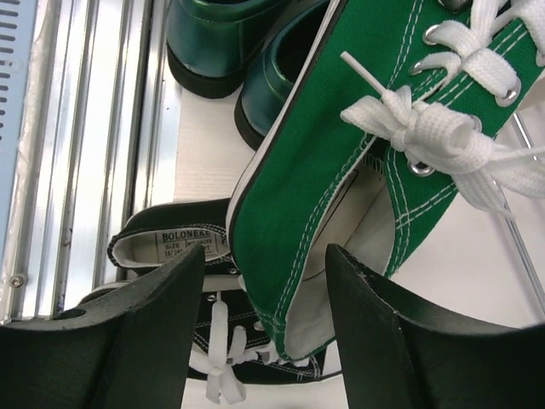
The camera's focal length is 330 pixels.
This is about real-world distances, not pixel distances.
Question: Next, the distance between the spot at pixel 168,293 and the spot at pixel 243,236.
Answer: 5.5 centimetres

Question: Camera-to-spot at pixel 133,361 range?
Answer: 7.2 centimetres

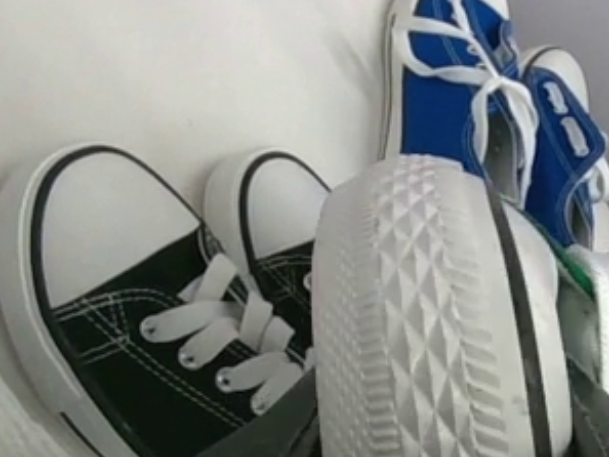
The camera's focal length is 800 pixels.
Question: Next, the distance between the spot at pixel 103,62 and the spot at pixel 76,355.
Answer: 15.3 centimetres

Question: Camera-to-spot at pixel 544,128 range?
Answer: 52.3 centimetres

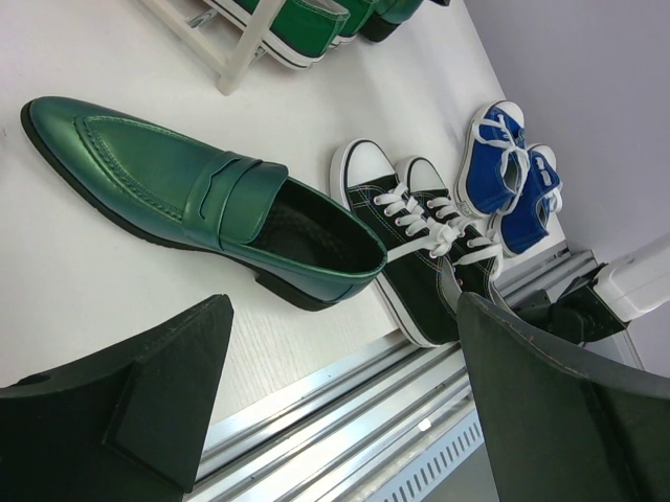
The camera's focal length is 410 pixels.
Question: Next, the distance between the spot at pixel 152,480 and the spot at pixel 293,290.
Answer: 28.7 centimetres

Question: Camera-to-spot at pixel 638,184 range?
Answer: 68.2 centimetres

